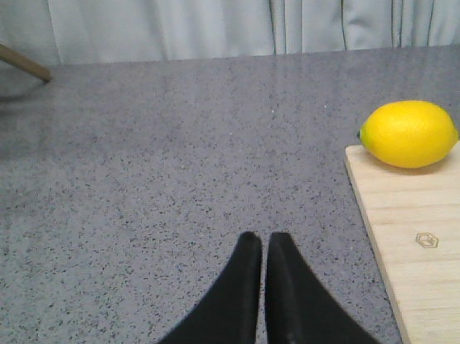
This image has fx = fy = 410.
A hand reaching in from which edge of the photo is less likely to knock the lemon, right or left?
Left.
Does hugging the left side of the frame give less or more clearance from the lemon than hugging the right side?
More.
